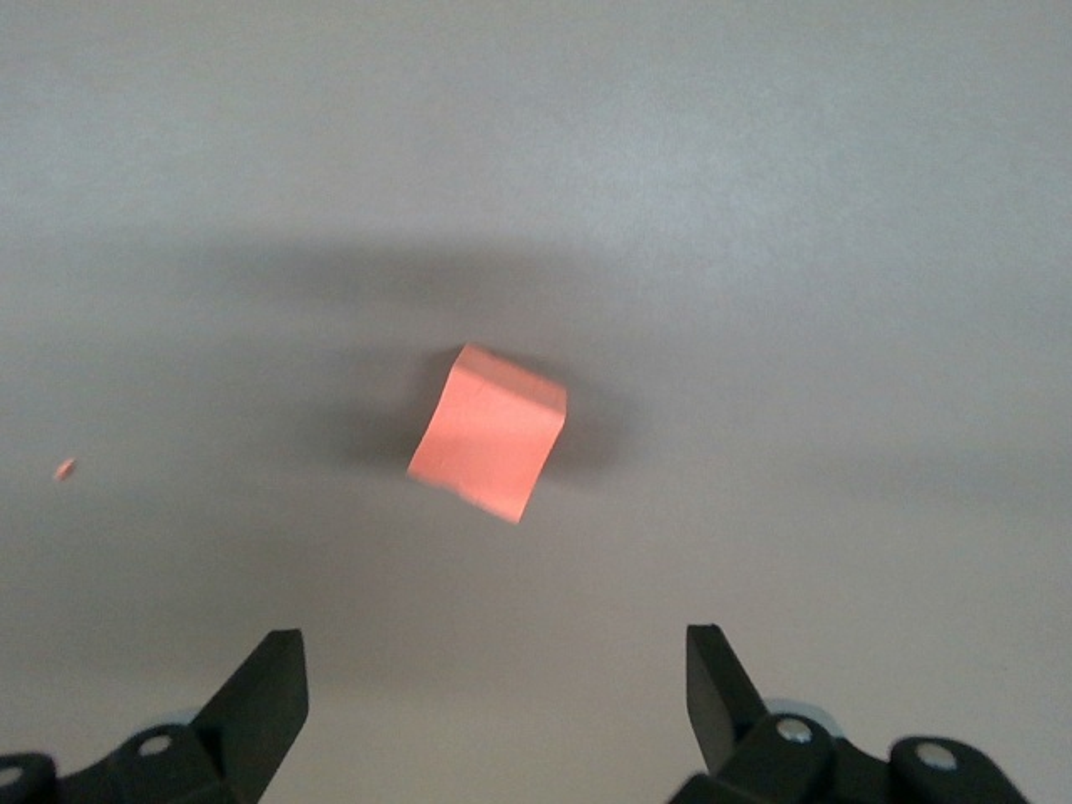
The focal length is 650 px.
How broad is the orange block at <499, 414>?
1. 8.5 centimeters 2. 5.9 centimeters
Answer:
2.
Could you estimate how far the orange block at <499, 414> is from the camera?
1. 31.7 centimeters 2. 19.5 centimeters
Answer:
1.
